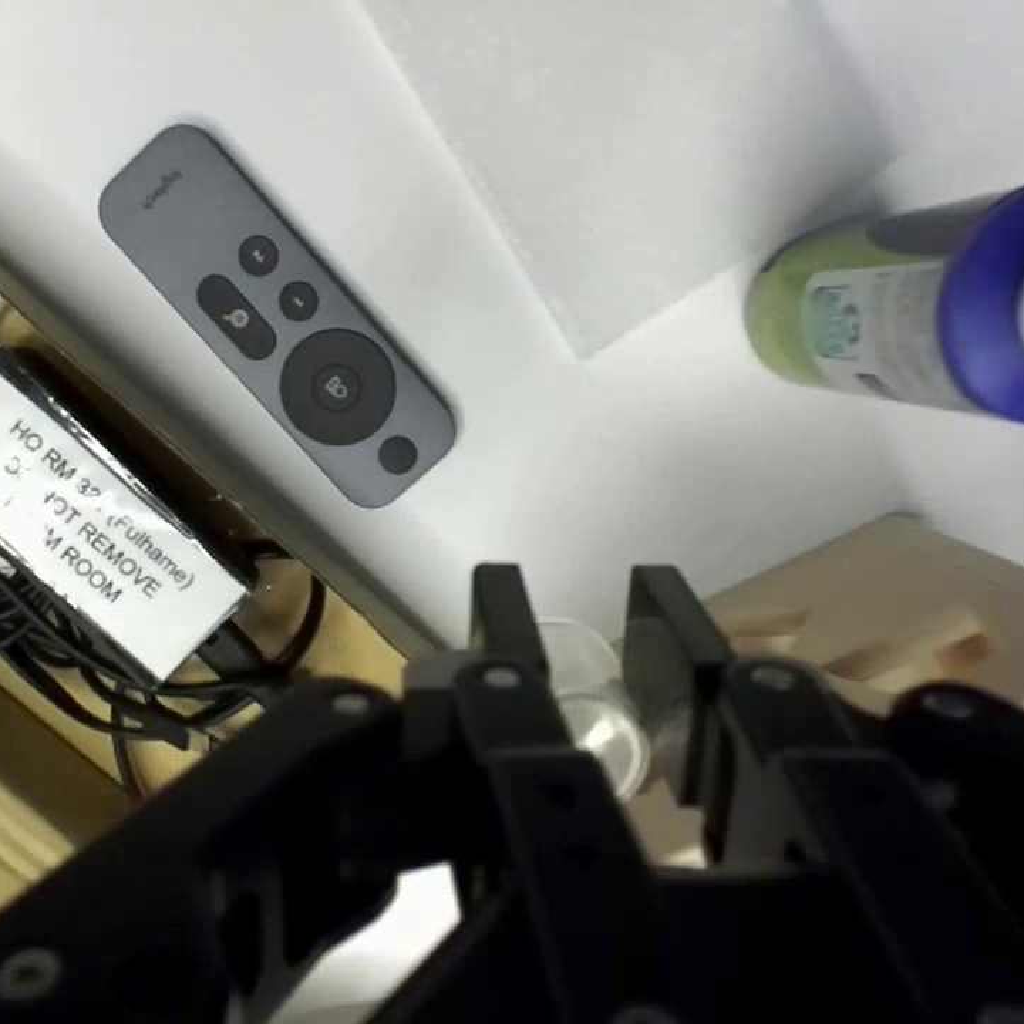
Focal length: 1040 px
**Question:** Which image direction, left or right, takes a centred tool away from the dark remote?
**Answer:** right

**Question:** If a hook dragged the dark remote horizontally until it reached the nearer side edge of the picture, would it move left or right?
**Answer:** left

